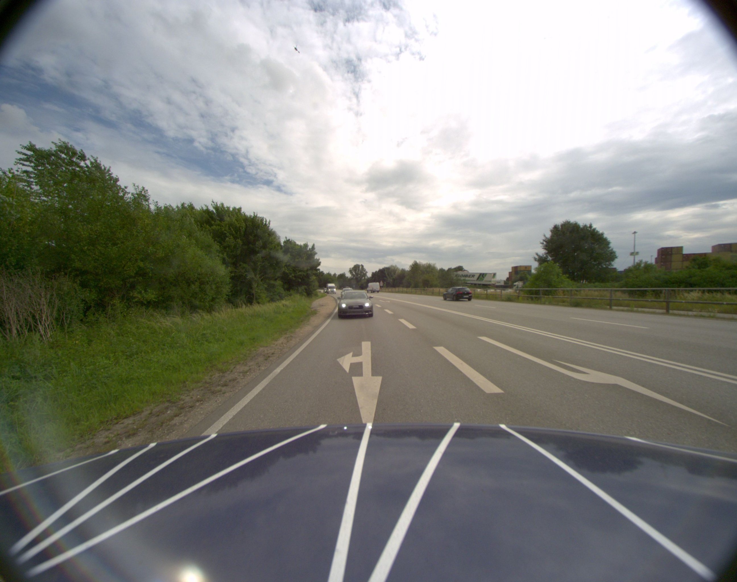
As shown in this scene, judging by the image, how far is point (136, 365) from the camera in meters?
4.91

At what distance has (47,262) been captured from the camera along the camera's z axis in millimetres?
8784

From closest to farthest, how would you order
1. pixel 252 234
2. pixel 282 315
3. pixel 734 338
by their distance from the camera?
pixel 734 338
pixel 282 315
pixel 252 234

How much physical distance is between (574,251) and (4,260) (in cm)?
5711

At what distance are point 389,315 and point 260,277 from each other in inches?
567

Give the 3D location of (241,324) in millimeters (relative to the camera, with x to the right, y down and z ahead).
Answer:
(-5447, 1296, 10954)

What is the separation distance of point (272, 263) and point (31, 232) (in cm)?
1682

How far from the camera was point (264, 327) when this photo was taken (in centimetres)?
1180

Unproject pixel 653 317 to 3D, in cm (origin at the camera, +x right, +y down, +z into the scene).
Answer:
(1224, 103, 1116)

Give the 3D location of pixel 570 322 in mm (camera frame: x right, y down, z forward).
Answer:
(8329, 1172, 10749)

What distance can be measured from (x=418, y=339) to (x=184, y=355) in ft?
20.6

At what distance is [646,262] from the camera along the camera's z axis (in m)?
33.8

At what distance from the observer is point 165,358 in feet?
19.5

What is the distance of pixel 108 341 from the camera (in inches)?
272

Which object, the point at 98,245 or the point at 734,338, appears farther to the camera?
the point at 98,245

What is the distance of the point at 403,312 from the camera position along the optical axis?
16.6 metres

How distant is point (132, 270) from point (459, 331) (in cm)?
1215

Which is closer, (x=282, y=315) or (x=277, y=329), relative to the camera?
(x=277, y=329)

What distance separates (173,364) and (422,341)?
6190mm

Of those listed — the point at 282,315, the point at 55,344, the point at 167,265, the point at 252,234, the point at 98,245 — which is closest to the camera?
the point at 55,344

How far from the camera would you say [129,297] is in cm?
1034

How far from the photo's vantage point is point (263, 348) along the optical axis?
24.6 feet

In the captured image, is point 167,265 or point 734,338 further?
point 167,265
